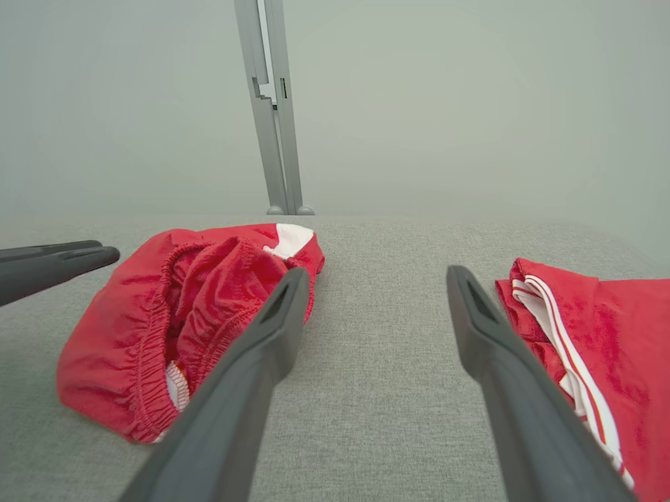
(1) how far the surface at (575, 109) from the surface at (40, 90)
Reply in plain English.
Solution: approx 1044 mm
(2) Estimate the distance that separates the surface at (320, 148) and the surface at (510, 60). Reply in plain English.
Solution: My estimate is 386 mm.
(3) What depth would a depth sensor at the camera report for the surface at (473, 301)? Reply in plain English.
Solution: That's 89 mm.
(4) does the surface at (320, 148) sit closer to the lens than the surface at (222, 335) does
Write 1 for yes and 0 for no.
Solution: 0
